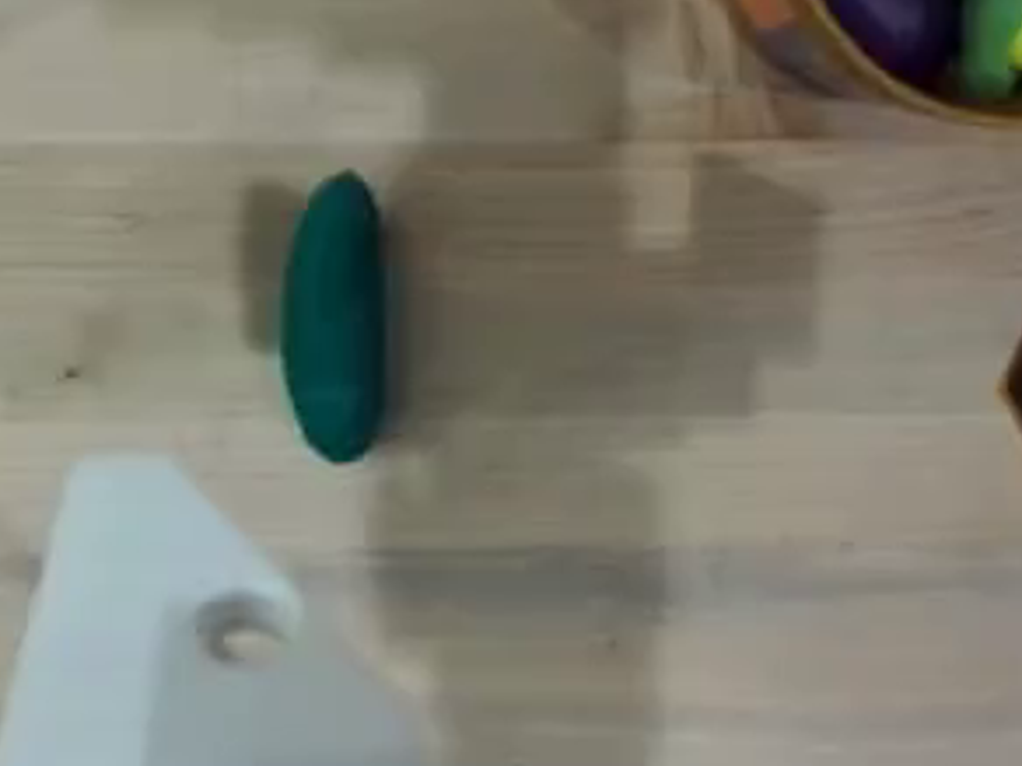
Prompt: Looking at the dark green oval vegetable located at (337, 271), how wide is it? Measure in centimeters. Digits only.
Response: 3.3

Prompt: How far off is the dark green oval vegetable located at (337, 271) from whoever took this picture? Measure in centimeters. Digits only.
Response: 39.2

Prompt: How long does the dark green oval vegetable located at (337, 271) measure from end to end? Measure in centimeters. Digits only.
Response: 8.9

